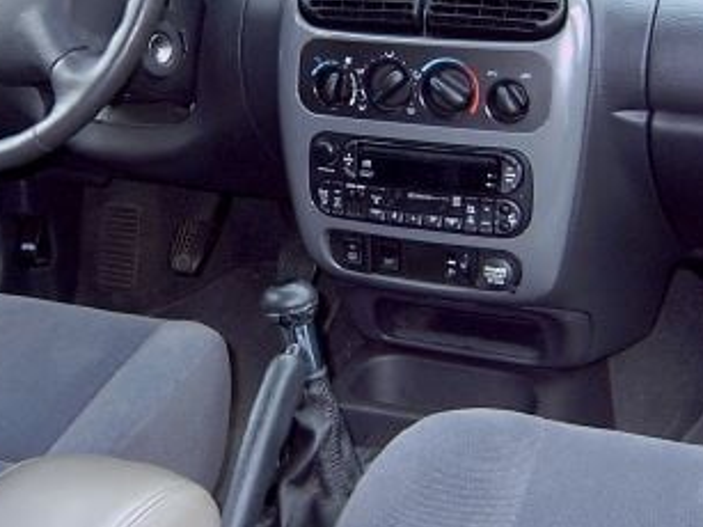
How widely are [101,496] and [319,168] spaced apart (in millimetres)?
1108

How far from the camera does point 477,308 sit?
2376mm

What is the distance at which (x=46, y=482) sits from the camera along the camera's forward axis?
129 centimetres

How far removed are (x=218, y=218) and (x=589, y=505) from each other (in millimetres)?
1694

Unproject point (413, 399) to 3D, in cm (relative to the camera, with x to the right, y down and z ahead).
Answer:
(10, 23, 261)

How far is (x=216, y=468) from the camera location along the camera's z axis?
1.97 m

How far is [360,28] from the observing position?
218 cm

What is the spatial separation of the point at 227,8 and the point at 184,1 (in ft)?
0.25

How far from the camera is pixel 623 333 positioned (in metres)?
2.40

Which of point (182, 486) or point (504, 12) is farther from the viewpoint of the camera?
point (504, 12)

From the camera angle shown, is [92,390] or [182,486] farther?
[92,390]

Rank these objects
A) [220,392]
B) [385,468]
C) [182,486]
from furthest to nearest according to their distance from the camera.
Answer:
[220,392]
[385,468]
[182,486]

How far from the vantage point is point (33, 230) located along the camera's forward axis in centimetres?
312

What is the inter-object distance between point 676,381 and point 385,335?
0.53 meters

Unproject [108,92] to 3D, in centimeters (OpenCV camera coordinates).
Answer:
(-32, -22, 199)

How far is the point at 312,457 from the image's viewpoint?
2.44 metres

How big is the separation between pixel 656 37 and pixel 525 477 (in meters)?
0.73

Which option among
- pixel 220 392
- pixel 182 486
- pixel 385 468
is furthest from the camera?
pixel 220 392

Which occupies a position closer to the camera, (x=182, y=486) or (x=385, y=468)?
(x=182, y=486)

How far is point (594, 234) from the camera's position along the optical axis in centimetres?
222

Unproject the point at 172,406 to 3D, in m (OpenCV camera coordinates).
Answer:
(-0.21, 0.17, 1.84)

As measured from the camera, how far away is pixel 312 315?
2.22 metres

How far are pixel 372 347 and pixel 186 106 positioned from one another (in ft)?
1.67
